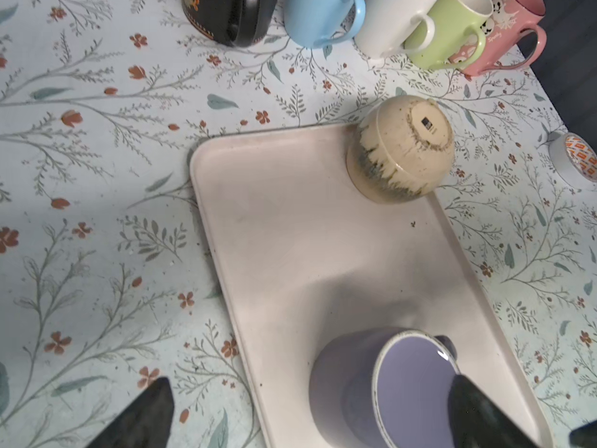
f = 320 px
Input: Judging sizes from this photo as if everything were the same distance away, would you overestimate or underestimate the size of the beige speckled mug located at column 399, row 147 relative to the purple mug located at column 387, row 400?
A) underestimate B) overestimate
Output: A
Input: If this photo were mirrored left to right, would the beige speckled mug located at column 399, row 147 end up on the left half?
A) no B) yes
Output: B
